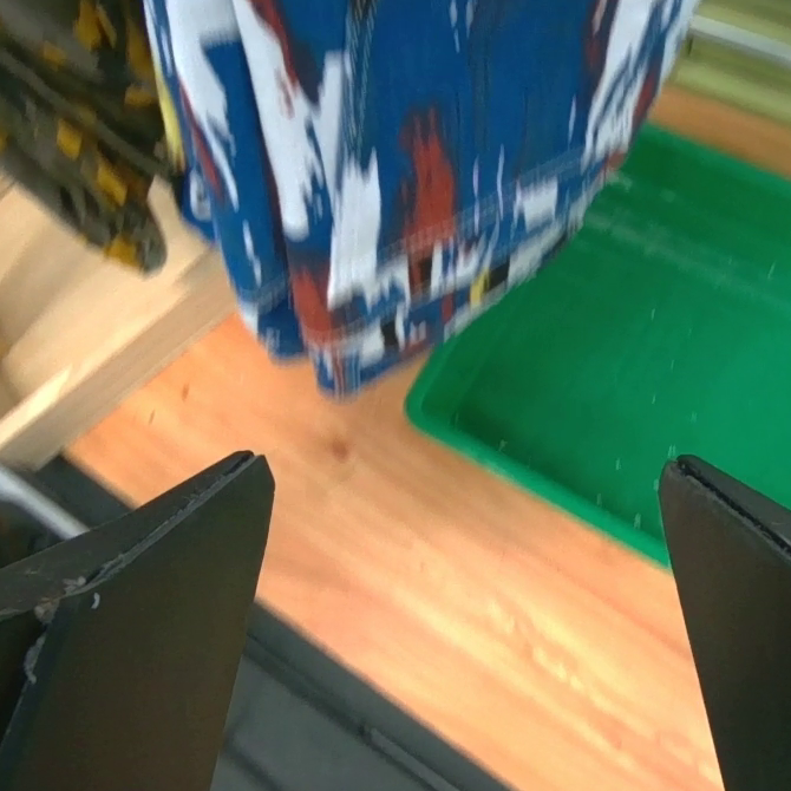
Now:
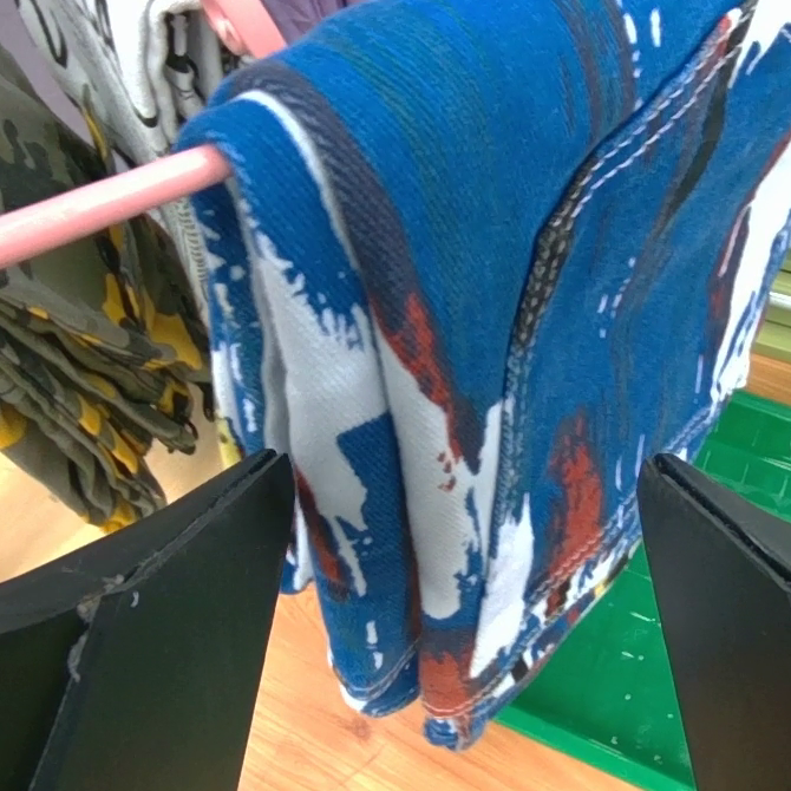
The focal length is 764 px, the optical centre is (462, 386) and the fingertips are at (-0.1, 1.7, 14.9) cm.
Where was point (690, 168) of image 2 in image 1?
out of view
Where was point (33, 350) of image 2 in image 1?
out of view
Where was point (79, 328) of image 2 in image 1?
[36, 39]
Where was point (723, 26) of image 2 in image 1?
out of view
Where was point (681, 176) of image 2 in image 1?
out of view
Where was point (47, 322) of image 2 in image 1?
[1, 28]
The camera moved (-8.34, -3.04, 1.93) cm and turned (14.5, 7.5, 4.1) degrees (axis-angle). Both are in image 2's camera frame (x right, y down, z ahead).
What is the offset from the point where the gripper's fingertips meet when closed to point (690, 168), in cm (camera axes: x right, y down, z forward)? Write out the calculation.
In image 1: out of view, so can't triangulate
Estimated depth ≈ 15.6 cm
Right of the camera = (x - centre x) · depth / focal length = (690 - 462) · 15.6 / 764 = 4.7 cm
Down from the camera = (y - centre y) · depth / focal length = (168 - 386) · 15.6 / 764 = -4.5 cm
Offset = (right, down, depth) - fingertips = (4.7, -4.5, 15.6) - (-0.1, 1.7, 14.9) = (4.8, -6.2, 0.7) cm
Between the fingers? no
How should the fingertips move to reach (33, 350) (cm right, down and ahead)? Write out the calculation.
In image 1: out of view, so can't triangulate
Estimated depth ≈ 31.2 cm
Right of the camera ≈ -17.7 cm
Down from the camera ≈ -1.5 cm
Offset = (right, down, depth) - fingertips = (-17.7, -1.5, 31.2) - (-0.1, 1.7, 14.9) = (-17.6, -3.2, 16.3) cm
Between the fingers? no
